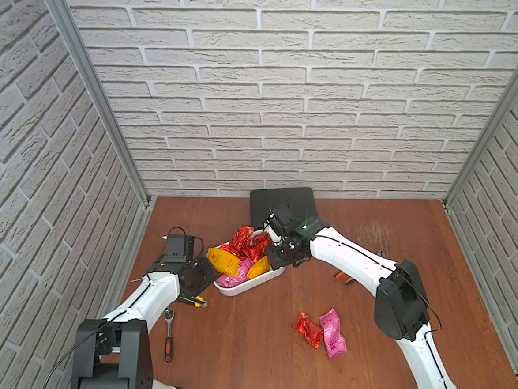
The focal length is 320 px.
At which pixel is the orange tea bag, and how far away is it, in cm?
(228, 265), 95.3 cm
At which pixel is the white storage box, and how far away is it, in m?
(228, 290), 0.941 m
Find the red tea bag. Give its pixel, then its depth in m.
(311, 330), 0.871 m
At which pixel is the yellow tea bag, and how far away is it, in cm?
(261, 266), 97.2 cm
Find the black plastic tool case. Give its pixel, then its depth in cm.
(301, 201), 120.6 cm
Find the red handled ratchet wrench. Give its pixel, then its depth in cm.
(169, 314), 91.9 cm
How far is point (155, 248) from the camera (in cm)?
108.4
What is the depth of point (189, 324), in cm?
91.9
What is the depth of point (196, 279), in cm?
77.9
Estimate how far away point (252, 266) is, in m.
0.986
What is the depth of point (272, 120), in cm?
101.8
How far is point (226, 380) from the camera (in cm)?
82.4
